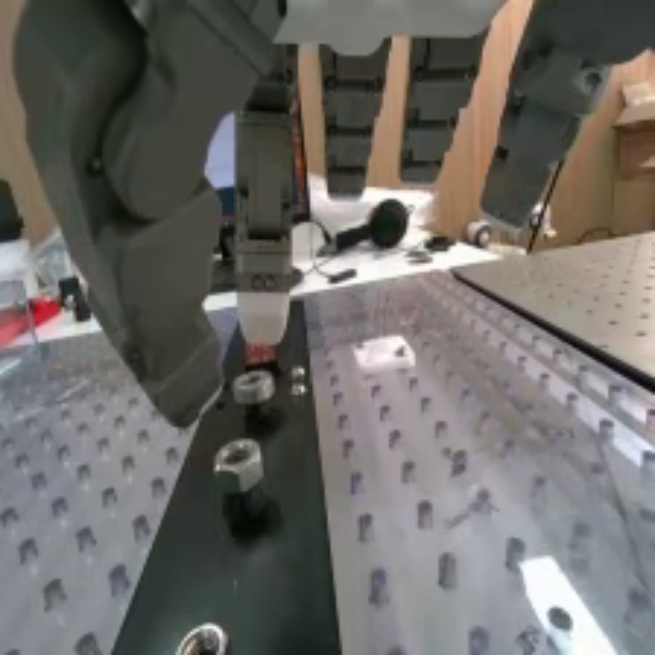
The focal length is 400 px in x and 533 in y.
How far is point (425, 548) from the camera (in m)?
0.146
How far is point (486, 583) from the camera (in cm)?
13.0
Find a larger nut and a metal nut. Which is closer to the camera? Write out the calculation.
Larger nut: at (238, 466), depth ~ 15.8 cm
Metal nut: at (255, 387), depth ~ 22.4 cm
Depths: 15.8 < 22.4
Closer to the camera: larger nut
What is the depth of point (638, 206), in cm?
267.9
